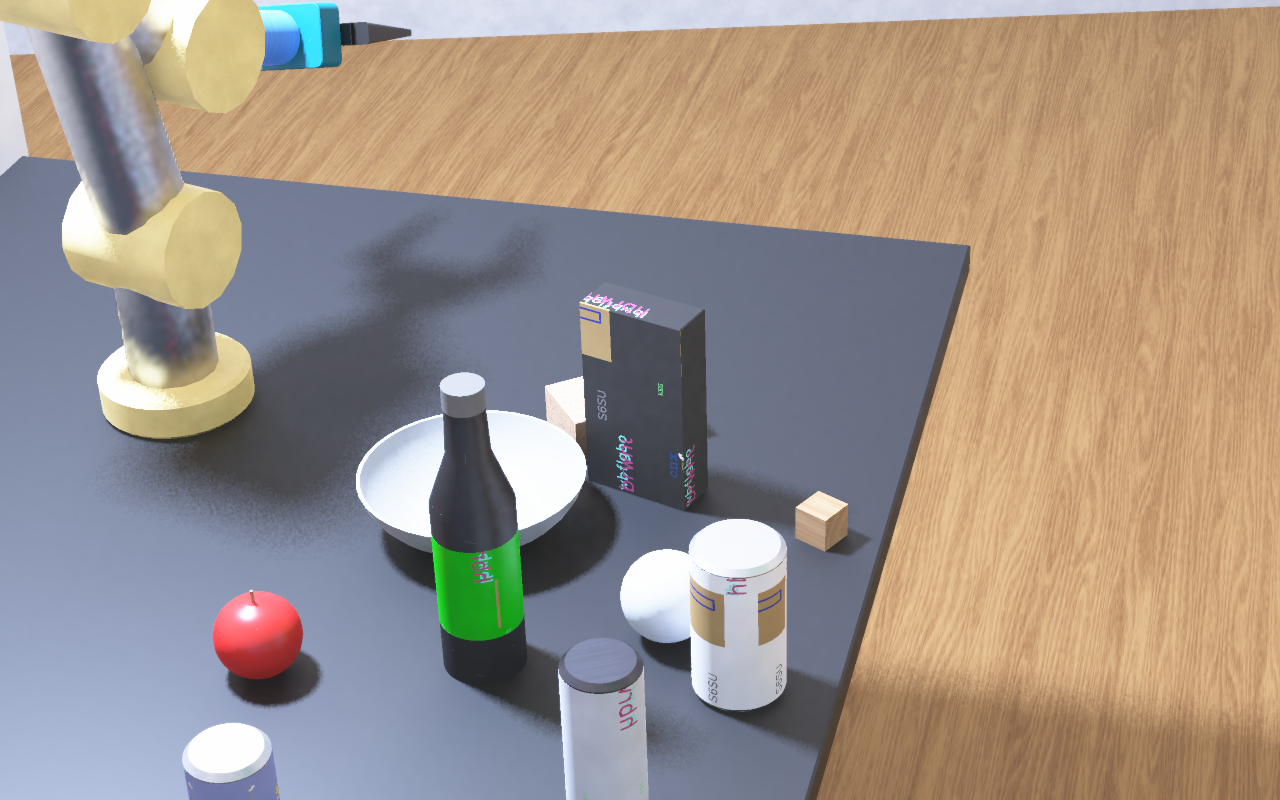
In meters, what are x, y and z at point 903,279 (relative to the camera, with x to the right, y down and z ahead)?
(0.240, -0.110, 2.090)

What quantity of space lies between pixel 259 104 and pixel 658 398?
2.57 meters

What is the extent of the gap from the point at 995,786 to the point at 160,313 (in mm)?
1162

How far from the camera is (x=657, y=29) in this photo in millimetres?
4395

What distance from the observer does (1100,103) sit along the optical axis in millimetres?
4056

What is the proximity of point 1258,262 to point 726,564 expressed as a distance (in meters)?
2.24

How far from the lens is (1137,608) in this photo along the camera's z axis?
2.82m

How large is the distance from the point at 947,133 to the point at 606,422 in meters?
2.31

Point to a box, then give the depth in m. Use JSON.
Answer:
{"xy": [645, 394], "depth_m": 1.750}

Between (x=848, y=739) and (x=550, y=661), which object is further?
(x=848, y=739)

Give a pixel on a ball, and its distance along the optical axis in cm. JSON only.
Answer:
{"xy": [658, 596], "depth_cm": 160.8}

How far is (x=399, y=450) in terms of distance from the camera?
1811mm

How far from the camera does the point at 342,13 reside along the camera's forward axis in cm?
436.2

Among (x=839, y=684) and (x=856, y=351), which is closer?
(x=839, y=684)

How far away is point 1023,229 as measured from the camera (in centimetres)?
366.6

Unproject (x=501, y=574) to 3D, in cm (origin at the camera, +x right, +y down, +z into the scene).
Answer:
(-9.5, 12.0, 157.1)

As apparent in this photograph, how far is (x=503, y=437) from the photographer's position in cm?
183.2

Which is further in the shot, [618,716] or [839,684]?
[839,684]

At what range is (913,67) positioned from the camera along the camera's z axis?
4211mm
